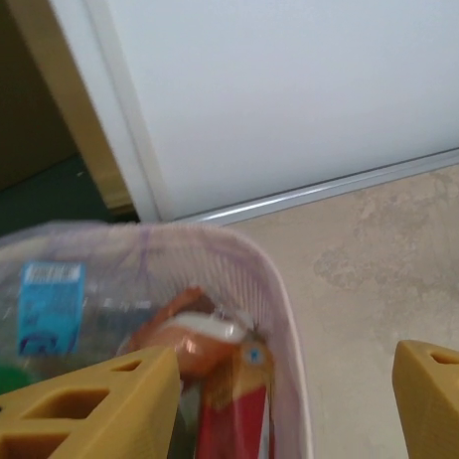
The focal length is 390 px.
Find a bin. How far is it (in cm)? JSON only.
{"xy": [138, 265], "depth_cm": 31.9}
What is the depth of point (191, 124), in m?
0.656
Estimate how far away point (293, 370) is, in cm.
22.7
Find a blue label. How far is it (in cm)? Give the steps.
Pixel: (52, 285)
Edges: (51, 262), (51, 354)
Apparent size = 354 - 262 = 92 px
Real size: about 6.6 cm
Distance from the camera = focal length * real size / apparent size = 390 * 6.6 / 92 = 28.0 cm
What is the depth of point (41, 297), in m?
0.270
